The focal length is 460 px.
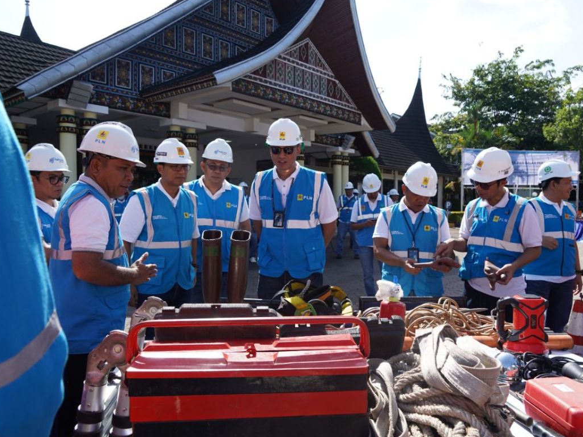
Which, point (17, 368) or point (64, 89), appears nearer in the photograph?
point (17, 368)

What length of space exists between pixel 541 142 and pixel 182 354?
117 ft

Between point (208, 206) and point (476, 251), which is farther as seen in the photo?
point (208, 206)

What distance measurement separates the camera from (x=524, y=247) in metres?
3.45

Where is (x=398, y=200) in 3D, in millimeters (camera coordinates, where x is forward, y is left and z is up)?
(17221, -4010, 693)

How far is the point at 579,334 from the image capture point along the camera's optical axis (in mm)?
2944

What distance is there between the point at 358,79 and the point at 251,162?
19.8ft

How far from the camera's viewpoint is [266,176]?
13.0ft

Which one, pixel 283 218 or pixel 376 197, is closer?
pixel 283 218

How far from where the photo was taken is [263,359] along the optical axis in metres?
1.26

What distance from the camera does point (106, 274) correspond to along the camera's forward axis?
211 centimetres

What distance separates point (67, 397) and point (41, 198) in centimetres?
232

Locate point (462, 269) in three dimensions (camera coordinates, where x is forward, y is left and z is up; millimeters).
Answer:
(3686, -1384, -415)

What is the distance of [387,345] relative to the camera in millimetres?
1797

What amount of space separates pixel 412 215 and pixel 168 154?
208 cm

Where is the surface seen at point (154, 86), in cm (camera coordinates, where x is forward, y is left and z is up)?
(1013, 297, 288)

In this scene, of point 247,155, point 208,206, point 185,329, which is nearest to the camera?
point 185,329

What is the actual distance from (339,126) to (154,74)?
5.64m

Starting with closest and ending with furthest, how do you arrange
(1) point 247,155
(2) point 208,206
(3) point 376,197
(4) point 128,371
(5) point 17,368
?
(5) point 17,368, (4) point 128,371, (2) point 208,206, (3) point 376,197, (1) point 247,155

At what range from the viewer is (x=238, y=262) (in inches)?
109

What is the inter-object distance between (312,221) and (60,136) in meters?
7.19

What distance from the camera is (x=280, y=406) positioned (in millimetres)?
1216

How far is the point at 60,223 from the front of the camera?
2155mm
